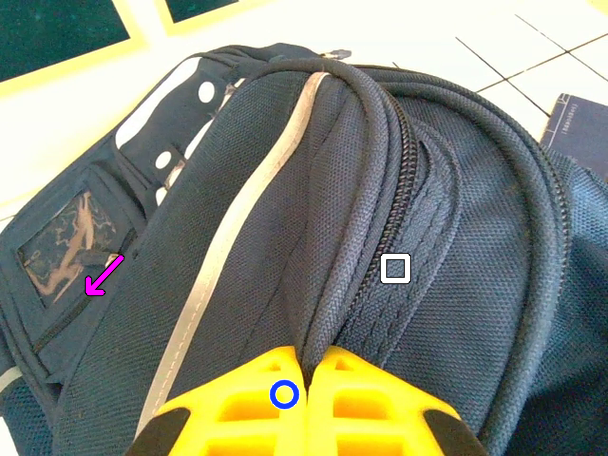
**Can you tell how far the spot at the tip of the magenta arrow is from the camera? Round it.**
28 centimeters.

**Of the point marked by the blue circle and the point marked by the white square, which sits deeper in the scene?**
The point marked by the white square.

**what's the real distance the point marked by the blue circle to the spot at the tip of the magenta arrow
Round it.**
27 centimeters.

